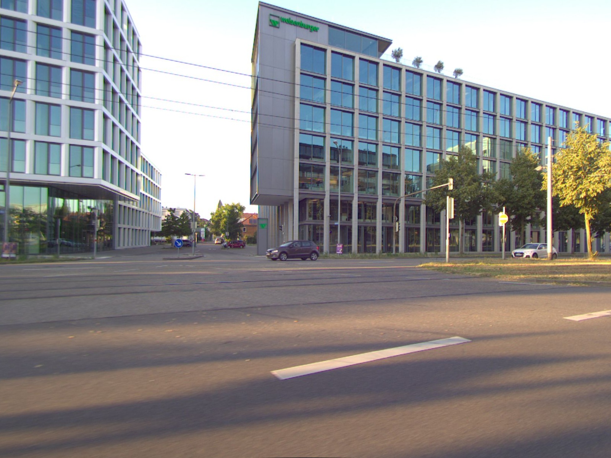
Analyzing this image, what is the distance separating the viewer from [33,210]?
35.5 m

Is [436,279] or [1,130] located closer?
[436,279]

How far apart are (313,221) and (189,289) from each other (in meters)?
39.0

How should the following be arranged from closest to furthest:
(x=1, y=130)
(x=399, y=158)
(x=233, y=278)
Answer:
1. (x=233, y=278)
2. (x=1, y=130)
3. (x=399, y=158)

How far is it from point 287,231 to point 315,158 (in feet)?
31.2

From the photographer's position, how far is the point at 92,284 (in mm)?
9681

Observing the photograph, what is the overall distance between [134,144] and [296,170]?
23.4 metres

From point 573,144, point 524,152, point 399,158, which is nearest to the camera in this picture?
point 573,144

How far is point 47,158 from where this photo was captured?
3450cm

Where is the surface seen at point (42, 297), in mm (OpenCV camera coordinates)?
(-5304, 1331, 7625)

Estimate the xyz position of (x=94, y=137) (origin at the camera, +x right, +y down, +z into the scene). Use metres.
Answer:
(-19.93, -8.30, 35.74)

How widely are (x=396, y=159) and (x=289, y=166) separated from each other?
52.4 feet

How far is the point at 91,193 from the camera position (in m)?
45.4

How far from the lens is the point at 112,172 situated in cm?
4095

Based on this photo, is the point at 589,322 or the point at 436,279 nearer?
the point at 589,322

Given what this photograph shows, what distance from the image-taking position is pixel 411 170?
52.1 m

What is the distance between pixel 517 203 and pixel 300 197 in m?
26.1

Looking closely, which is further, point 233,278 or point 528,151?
point 528,151

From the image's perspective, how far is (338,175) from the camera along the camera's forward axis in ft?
119

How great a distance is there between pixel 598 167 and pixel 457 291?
87.5ft

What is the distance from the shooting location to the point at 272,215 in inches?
2536

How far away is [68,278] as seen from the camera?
11167 mm

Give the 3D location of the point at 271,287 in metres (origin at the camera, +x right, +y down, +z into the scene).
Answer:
(-0.83, 1.41, 9.31)
